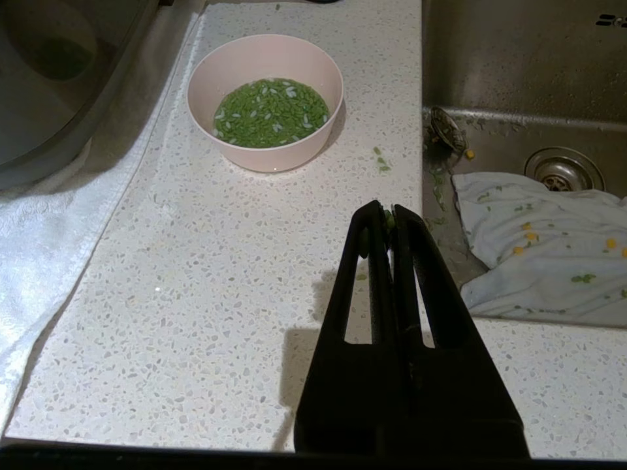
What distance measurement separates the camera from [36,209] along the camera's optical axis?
1.156 feet

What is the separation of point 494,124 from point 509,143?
0.04 m

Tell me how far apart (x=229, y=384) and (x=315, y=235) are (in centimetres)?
12.4

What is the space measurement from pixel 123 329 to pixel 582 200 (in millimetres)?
549

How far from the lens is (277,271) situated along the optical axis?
324mm

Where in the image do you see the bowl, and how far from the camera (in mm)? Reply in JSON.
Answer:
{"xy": [266, 97], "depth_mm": 380}

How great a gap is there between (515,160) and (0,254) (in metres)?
0.59

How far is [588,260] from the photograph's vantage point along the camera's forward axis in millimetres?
496

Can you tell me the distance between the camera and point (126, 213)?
1.171 ft

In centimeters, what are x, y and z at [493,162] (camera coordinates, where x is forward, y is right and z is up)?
(57.7, 25.3, 10.3)

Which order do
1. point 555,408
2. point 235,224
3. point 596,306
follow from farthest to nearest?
point 596,306 > point 235,224 > point 555,408

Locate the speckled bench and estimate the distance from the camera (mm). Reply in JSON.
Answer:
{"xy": [221, 294], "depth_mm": 320}

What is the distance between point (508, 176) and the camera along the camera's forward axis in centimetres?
55.0

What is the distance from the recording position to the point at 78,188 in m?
0.36

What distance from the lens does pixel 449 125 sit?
0.60 m

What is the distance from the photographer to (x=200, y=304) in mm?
318

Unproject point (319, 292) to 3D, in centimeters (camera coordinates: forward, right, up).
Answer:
(31.3, 0.5, -4.3)

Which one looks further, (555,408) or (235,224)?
(235,224)

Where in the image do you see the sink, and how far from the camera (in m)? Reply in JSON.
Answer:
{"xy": [580, 79], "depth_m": 0.538}

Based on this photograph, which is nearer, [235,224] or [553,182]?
[235,224]
